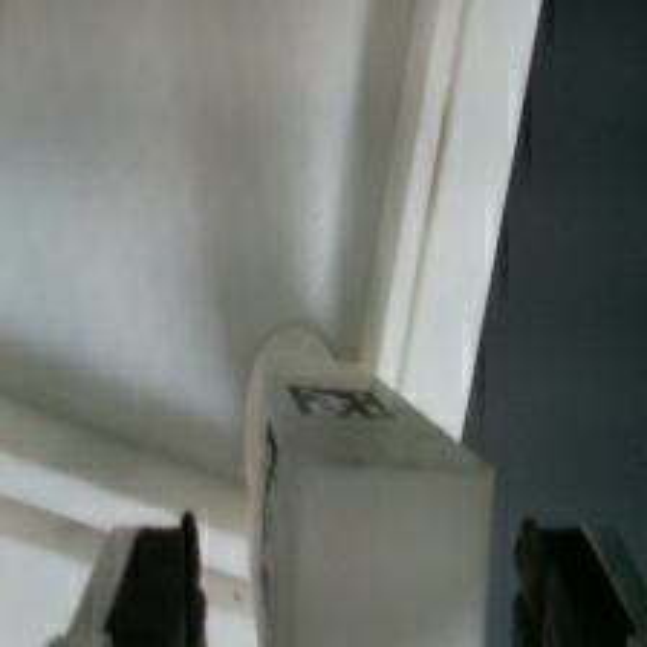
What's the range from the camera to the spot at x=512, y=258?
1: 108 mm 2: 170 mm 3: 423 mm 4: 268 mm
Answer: 2
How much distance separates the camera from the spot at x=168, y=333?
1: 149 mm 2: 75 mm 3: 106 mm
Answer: 1
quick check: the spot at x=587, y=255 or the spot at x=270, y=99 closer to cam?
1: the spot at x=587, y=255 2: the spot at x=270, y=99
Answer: 2
